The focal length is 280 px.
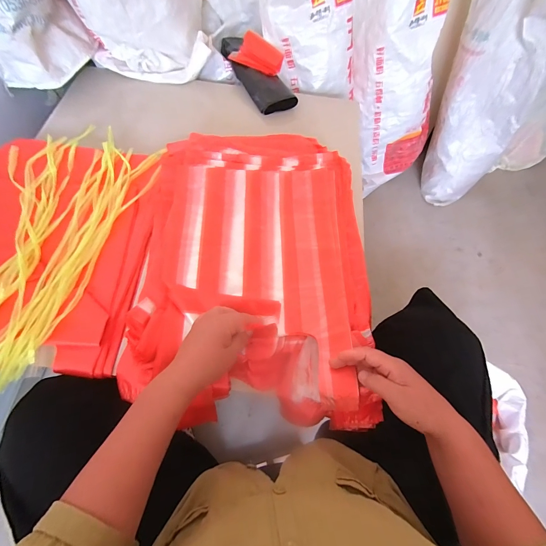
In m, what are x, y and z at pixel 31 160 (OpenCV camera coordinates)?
(-0.504, -0.236, 0.578)

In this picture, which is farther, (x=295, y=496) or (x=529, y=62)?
(x=529, y=62)

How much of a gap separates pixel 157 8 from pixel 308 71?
1.359ft

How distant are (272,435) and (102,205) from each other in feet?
2.522

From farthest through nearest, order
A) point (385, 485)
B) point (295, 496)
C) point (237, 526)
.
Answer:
point (385, 485), point (295, 496), point (237, 526)

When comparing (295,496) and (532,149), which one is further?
(532,149)

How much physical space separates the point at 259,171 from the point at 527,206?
1.270 meters

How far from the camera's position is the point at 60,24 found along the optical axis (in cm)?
66.9

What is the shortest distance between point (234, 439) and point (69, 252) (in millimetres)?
659

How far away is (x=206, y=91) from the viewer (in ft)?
2.557

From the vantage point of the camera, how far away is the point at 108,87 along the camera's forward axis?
29.38 inches

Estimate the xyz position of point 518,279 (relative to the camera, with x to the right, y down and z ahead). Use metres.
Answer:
(0.926, 0.026, 1.042)

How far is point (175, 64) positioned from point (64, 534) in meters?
0.995

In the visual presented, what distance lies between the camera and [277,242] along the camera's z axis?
0.524 m

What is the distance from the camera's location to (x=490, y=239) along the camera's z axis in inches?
43.98

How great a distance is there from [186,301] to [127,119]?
22.77 inches

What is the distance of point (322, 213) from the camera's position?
53.2 centimetres

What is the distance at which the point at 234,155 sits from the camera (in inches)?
22.65

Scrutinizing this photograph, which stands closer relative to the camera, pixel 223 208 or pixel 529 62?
pixel 223 208

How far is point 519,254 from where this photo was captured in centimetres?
108.9

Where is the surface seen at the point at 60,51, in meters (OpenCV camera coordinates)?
(-0.515, -0.536, 0.671)

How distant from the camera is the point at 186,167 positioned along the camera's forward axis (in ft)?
1.804

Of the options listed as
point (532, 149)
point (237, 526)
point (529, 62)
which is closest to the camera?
point (237, 526)
